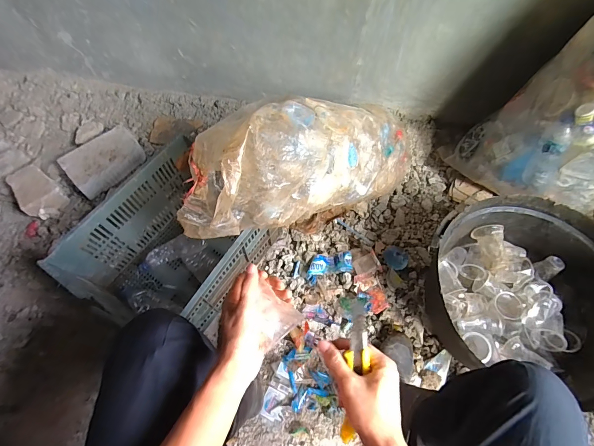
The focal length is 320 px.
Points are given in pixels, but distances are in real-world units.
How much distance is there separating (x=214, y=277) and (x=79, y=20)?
101.0cm

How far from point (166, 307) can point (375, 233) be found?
68.2 cm

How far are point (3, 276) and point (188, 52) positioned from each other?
3.091ft

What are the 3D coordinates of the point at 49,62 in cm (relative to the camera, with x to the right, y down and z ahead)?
(-95.9, -62.1, 124.0)

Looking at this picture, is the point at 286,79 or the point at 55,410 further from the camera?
the point at 286,79

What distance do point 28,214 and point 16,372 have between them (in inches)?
19.19

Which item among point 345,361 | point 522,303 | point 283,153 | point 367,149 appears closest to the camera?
point 345,361

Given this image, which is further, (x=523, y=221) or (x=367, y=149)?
(x=523, y=221)

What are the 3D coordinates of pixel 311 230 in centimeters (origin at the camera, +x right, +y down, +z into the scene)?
(4.8, 2.6, 107.2)

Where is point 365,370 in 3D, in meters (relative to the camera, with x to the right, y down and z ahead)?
(0.086, 0.186, 0.404)

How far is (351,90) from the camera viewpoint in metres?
1.150

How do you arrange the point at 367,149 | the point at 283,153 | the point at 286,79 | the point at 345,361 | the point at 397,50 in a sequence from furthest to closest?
the point at 286,79
the point at 397,50
the point at 367,149
the point at 283,153
the point at 345,361

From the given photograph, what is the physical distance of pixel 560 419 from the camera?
1.206 ft

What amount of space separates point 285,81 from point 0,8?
0.963m

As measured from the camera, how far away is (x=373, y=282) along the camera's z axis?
96.3 centimetres

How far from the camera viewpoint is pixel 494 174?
3.275 feet

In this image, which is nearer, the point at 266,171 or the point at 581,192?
the point at 266,171

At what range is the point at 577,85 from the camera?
2.455ft

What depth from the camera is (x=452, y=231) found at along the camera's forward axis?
2.872 feet

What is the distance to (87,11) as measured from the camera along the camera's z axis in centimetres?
103.3

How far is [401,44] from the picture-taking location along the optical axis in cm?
100.8

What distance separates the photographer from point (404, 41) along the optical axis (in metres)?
1.001

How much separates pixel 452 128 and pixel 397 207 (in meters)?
0.408
